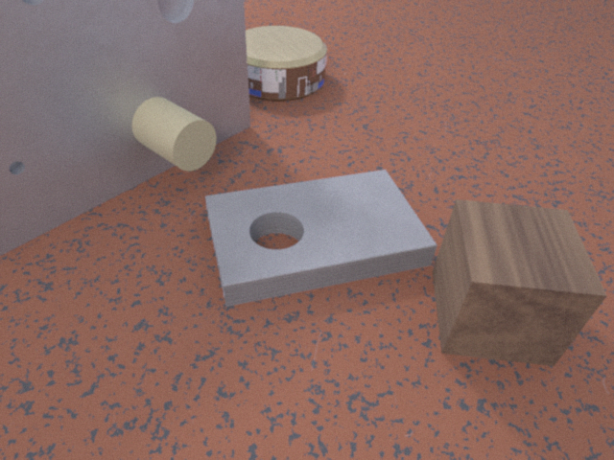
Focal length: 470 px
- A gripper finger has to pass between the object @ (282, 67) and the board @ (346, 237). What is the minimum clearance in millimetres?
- 127 mm
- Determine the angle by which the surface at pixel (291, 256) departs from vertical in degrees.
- 90°
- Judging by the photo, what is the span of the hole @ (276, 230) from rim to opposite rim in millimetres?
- 30 mm
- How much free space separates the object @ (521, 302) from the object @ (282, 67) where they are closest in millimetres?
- 205 mm
